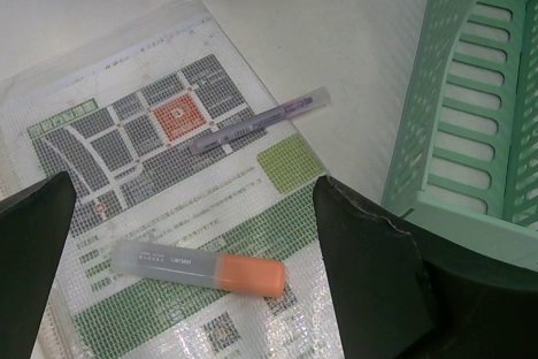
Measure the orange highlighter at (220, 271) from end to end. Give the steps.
True size ≈ 12.1 cm
Opposite edges: (111, 256), (285, 280)
Size in pixels = sqrt((285 - 111)^2 + (280 - 256)^2) = 176 px
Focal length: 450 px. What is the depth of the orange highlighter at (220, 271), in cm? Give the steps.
Depth = focal length * true size / size in pixels = 450 * 12.1 / 176 = 30.9 cm
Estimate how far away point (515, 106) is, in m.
0.356
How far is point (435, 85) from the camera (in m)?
0.292
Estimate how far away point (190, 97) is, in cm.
37.9
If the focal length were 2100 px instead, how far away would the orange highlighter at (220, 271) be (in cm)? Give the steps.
Depth = focal length * true size / size in pixels = 2100 * 12.1 / 176 = 144.4 cm
